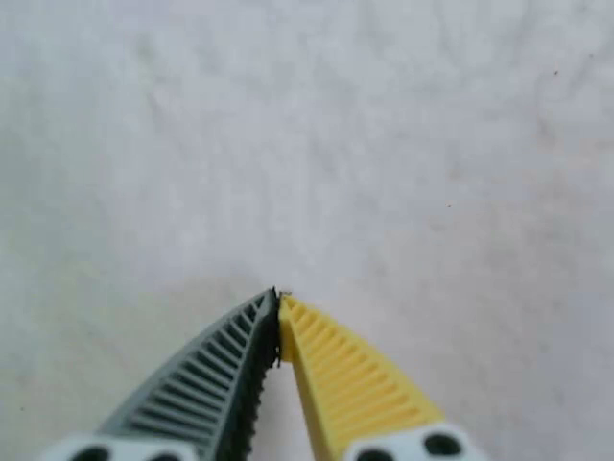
Find the real distance, not the image one, between the spot at pixel (162,14) and the spot at pixel (334,47). In centimetres, please. Roughly is fine. Format: JSON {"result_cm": 6}
Can you tell how far the spot at pixel (430,94) is from the camera? In centimetres, please. Roughly is fine. Format: JSON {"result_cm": 15}
I need to know: is the spot at pixel (162,14) nearer the camera than the spot at pixel (305,380) is? Format: JSON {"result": false}
Which one is closer up, the spot at pixel (334,47) or the spot at pixel (290,437)? Format: JSON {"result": "spot at pixel (290,437)"}
what is distance of the spot at pixel (30,192) to the camera
In centimetres, please. Roughly is fine. Format: JSON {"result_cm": 15}
How far is the spot at pixel (365,275) from me, looking through this camera? In centimetres, please. Roughly is fine. Format: JSON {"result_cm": 14}
